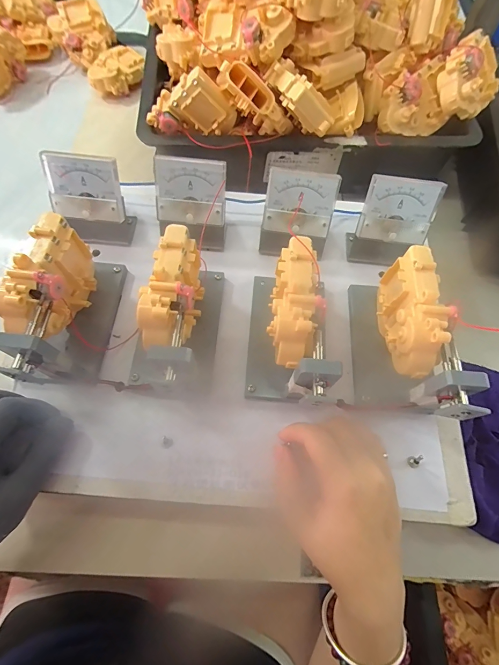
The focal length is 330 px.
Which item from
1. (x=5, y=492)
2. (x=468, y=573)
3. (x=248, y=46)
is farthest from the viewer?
(x=248, y=46)

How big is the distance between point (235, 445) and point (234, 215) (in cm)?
24.1

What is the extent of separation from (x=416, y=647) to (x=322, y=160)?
60.1 centimetres

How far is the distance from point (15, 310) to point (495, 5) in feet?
2.008

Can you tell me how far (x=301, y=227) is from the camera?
320 mm

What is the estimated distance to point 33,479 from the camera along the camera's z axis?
239mm

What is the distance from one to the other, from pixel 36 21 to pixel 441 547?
93.1cm

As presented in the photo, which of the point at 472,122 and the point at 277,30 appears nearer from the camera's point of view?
the point at 277,30

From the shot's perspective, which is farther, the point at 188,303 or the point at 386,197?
the point at 386,197

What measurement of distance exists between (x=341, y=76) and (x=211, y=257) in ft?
0.851

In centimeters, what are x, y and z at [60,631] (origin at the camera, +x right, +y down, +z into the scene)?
(-22.6, 35.7, 39.7)

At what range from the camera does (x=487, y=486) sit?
0.303 meters

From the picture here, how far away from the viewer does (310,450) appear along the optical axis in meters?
0.233

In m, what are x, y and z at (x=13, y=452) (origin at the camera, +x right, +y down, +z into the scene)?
(-0.171, 0.087, 0.241)

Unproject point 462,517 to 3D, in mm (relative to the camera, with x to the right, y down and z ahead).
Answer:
(165, 143, 257)

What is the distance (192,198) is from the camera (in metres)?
0.312

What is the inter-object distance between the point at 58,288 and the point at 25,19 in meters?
0.621

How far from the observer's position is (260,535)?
309 mm

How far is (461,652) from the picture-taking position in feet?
1.644

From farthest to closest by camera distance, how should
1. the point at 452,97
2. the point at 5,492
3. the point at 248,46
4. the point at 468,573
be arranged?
1. the point at 452,97
2. the point at 248,46
3. the point at 468,573
4. the point at 5,492

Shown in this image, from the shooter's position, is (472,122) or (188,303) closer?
(188,303)

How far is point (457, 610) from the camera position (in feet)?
1.686

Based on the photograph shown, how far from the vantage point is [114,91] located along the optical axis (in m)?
0.521
